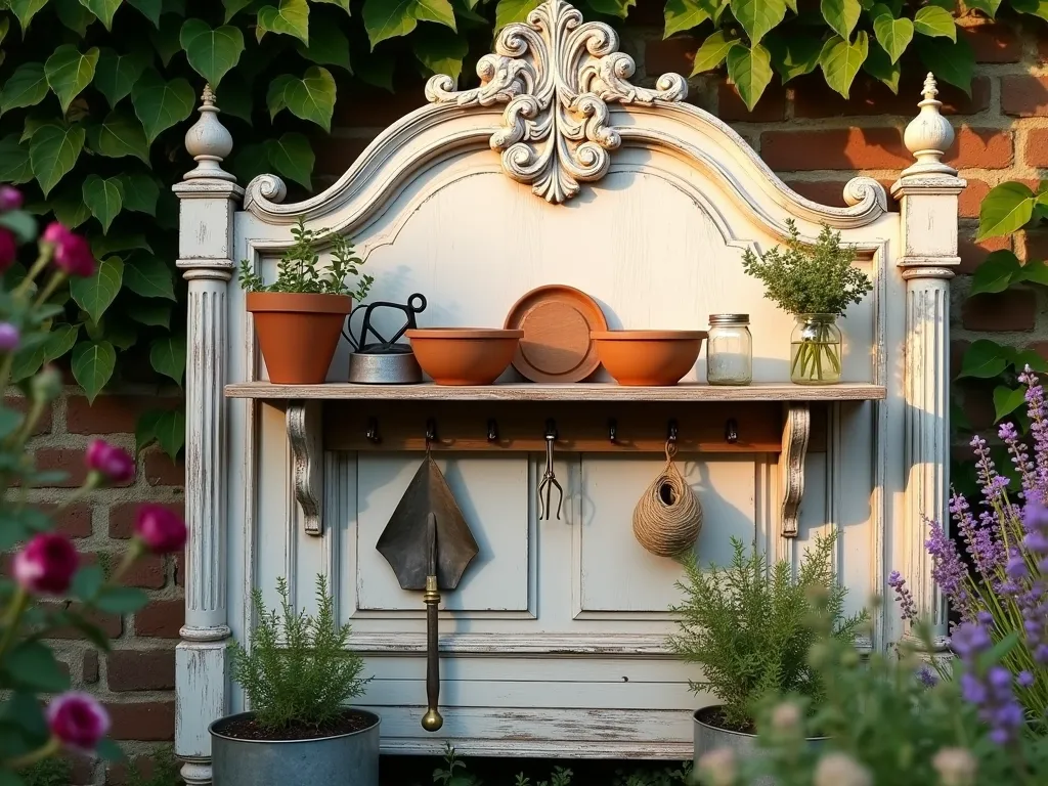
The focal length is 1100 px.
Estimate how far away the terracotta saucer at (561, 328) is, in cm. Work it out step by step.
Edge pixels: (503, 326), (607, 326)
True size ≈ 16.7 cm
Size in the image = 607 - 503 = 104 px
Depth = focal length · true size / size in the image = 1100 · 16.7 / 104 = 176.6 cm
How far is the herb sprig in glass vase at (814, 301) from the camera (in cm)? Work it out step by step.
Edge pixels: (777, 245), (836, 383)
True size ≈ 22.8 cm
Size in the image = √((836 - 777)² + (383 - 245)²) = 150 px
Depth = focal length · true size / size in the image = 1100 · 22.8 / 150 = 167.2 cm
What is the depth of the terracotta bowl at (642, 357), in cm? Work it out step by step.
Edge pixels: (591, 335), (707, 335)
True size ≈ 17.2 cm
Size in the image = 707 - 591 = 116 px
Depth = focal length · true size / size in the image = 1100 · 17.2 / 116 = 163.1 cm
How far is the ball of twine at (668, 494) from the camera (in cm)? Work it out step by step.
Edge pixels: (675, 445), (633, 532)
True size ≈ 14.9 cm
Size in the image = √((675 - 633)² + (532 - 445)²) = 97 px
Depth = focal length · true size / size in the image = 1100 · 14.9 / 97 = 169.0 cm
